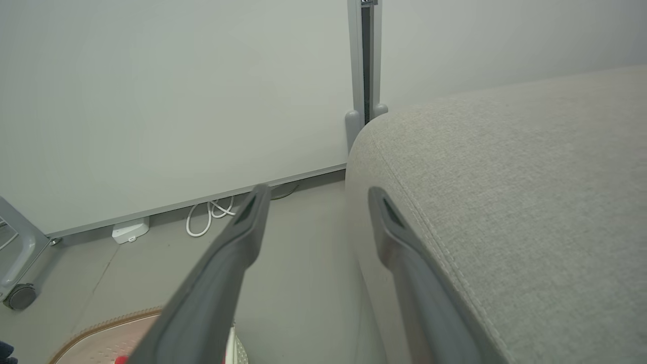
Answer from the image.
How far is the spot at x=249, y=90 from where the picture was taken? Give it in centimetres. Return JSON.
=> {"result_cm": 56.2}
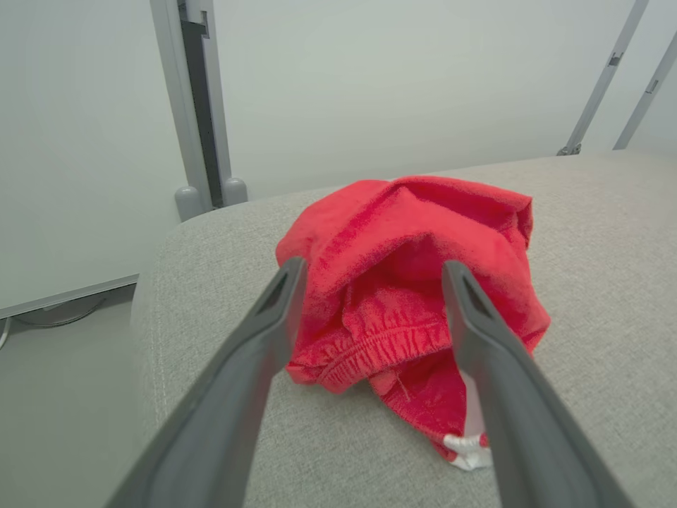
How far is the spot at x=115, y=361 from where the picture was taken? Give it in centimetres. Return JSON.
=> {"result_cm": 63.0}
